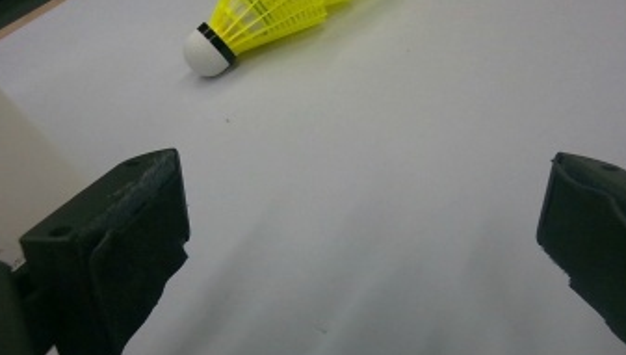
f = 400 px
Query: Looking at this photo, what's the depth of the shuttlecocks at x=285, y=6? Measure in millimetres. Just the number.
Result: 251
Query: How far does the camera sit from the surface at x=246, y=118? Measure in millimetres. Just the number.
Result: 221
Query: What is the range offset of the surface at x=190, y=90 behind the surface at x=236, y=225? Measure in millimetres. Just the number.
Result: 80
